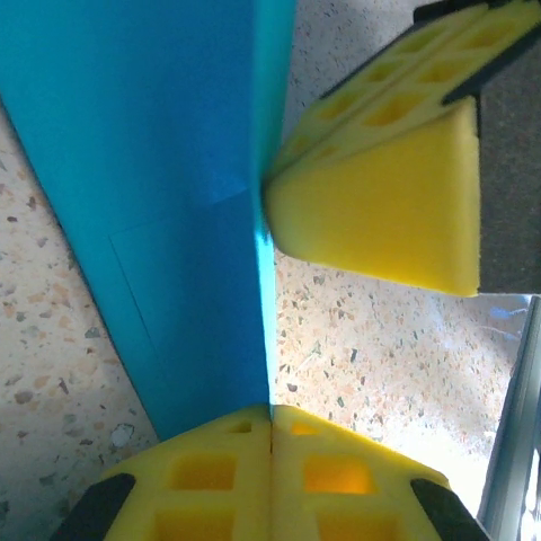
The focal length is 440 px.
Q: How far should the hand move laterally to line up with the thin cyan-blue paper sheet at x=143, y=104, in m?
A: Left: 0.026 metres
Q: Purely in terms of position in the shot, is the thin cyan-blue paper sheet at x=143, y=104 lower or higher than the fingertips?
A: Higher
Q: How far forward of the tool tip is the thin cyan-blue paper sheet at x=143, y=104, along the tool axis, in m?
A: About 0.024 metres
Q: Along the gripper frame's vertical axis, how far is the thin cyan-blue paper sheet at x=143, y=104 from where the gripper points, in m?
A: Up: 0.063 metres
